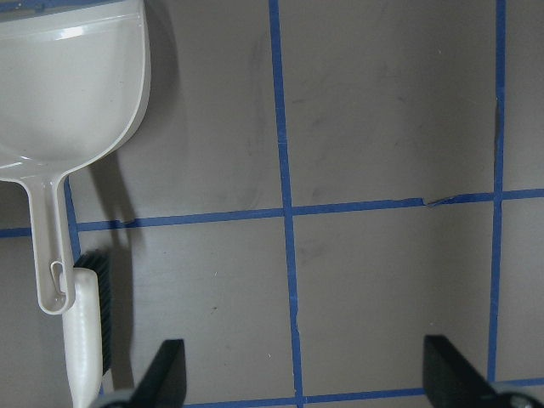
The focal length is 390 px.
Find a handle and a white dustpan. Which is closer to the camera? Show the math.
Handle: pixel (53, 261), depth ~ 36.4 cm
White dustpan: pixel (74, 67), depth ~ 41.4 cm
Comparison: 36.4 < 41.4
Answer: handle
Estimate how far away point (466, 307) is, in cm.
46.3
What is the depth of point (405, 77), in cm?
41.8
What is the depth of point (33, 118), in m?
0.424
